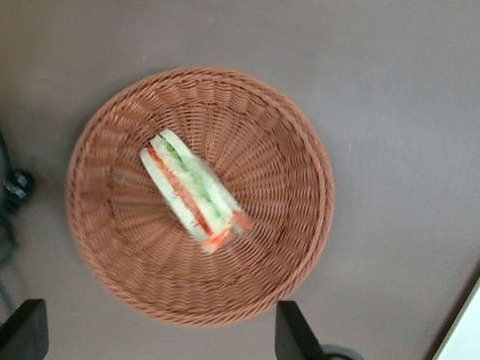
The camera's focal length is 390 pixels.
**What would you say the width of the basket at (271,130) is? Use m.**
0.293 m

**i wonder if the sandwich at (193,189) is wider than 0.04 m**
yep

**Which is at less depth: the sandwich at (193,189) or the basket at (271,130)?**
the sandwich

